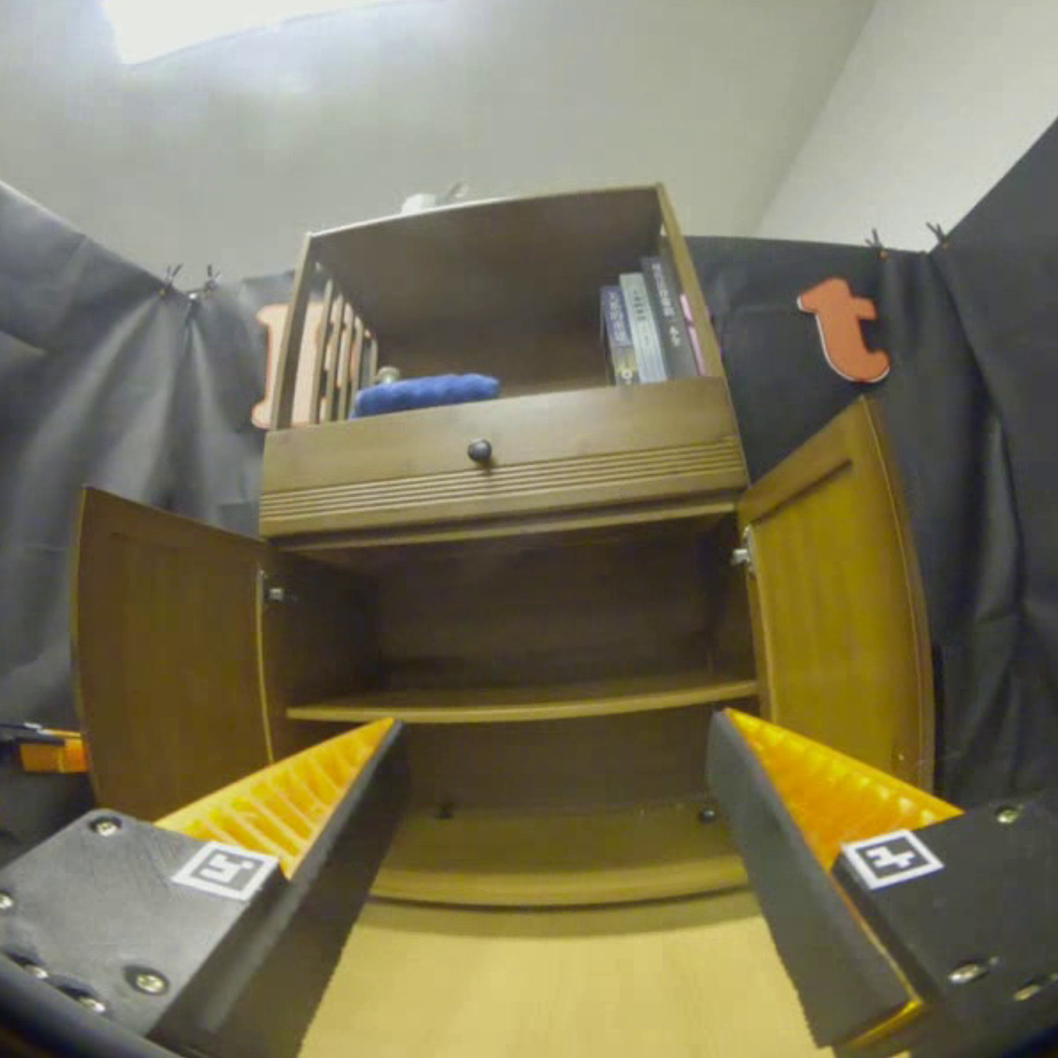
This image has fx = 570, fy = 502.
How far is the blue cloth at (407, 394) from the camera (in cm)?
71.7
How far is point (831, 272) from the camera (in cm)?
114.7
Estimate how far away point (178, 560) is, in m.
0.444
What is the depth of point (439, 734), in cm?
84.7
